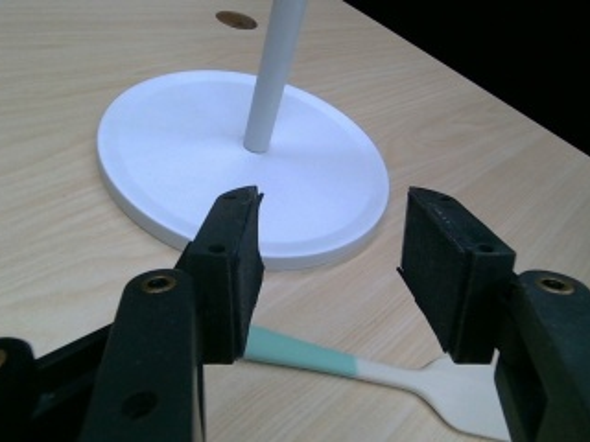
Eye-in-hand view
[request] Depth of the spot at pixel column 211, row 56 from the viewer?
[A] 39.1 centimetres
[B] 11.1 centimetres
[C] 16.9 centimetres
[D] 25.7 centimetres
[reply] [A] 39.1 centimetres
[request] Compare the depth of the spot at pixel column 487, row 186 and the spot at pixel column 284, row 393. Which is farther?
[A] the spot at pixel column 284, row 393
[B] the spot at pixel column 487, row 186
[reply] [B] the spot at pixel column 487, row 186
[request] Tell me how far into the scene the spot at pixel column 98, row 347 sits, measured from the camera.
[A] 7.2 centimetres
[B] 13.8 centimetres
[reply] [A] 7.2 centimetres
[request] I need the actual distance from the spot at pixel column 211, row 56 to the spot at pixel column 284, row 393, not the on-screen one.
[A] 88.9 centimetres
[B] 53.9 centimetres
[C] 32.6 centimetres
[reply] [C] 32.6 centimetres
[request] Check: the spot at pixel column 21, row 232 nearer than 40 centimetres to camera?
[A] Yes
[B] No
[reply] [A] Yes
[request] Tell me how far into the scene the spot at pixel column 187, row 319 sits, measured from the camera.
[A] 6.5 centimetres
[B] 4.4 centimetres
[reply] [A] 6.5 centimetres
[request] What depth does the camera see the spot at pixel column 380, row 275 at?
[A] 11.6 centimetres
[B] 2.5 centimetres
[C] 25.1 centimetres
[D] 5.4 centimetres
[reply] [C] 25.1 centimetres
